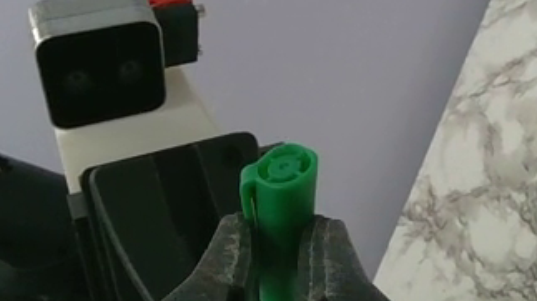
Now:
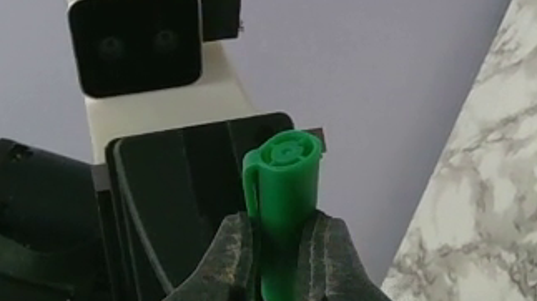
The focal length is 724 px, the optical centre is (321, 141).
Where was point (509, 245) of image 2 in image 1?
[519, 185]
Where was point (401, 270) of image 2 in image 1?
[411, 217]
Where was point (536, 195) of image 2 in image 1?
out of view
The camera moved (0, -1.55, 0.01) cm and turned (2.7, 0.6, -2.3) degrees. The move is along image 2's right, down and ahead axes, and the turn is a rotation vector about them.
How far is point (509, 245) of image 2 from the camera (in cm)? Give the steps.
Match in image 1: (519, 185)
Lens distortion: small
With the camera's turn undone = (519, 185) rotated by (-2.7, -0.6, 2.3) degrees = (509, 227)
Parallax in y = 227 − 245 = -18 px
Pixels from centre = 227 − 141 = 86 px
Depth = (focal length × move down − pixels from centre × move ahead) / parallax = (724 × (-1.55) − 86 × 0.01) / (-18) = (-1122.2 − 0.86) / (-18) = -1123.06 / (-18) = 62.4 cm
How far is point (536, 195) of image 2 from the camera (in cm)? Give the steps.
Match in image 1: out of view, so can't triangulate
Estimated depth ≈ 62.9 cm
